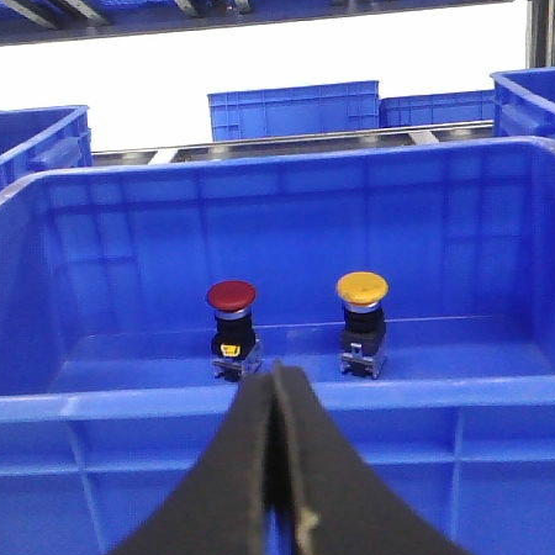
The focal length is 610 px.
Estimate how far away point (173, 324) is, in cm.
56.3
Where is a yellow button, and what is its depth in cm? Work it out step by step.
Position in the image: (363, 289)
Endpoints: (337, 289), (387, 289)
Size in the image = 387 - 337 = 50 px
Physical size ≈ 3.7 cm
Depth = focal length · physical size / size in the image = 610 · 3.7 / 50 = 45.1 cm
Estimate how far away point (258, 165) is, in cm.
49.6
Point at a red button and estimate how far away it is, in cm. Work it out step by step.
Position in the image: (231, 294)
Endpoints: (207, 296), (255, 296)
Size in the image = 255 - 207 = 48 px
Physical size ≈ 3.8 cm
Depth = focal length · physical size / size in the image = 610 · 3.8 / 48 = 48.3 cm
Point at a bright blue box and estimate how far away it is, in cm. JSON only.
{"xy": [426, 394], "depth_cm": 20.7}
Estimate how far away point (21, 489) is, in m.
0.24
